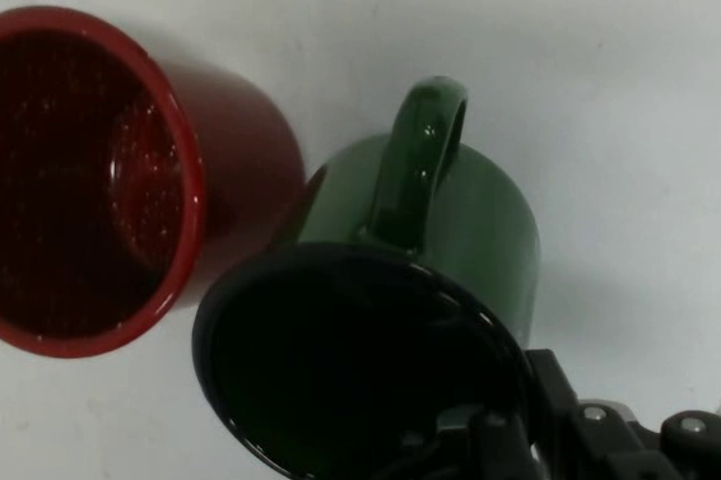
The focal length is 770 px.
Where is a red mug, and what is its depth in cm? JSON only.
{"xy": [142, 172], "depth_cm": 29.7}
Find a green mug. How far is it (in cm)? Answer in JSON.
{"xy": [385, 317], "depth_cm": 23.4}
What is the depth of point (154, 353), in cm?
31.8
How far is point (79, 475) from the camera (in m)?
0.339
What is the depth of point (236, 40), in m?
0.285
